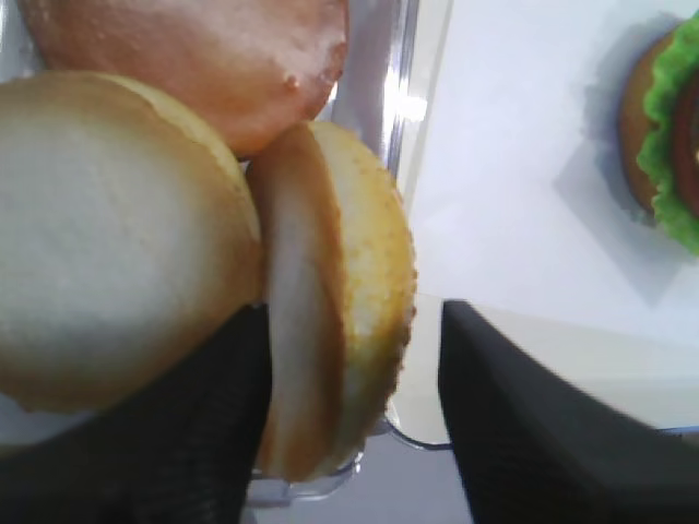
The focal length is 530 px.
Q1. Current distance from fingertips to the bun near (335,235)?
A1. approx. 1.2 in

